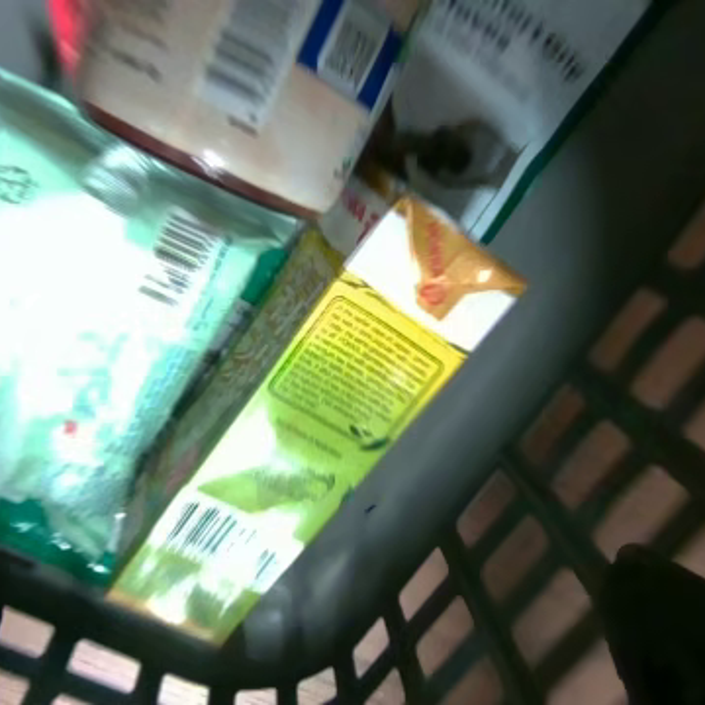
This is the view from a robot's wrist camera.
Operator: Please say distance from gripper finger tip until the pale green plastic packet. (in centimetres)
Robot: 10.6 cm
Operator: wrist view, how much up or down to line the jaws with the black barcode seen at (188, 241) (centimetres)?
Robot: up: 2.4 cm
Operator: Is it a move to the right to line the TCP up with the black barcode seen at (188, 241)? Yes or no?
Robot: no
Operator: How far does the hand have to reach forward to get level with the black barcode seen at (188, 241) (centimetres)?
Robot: 9.5 cm
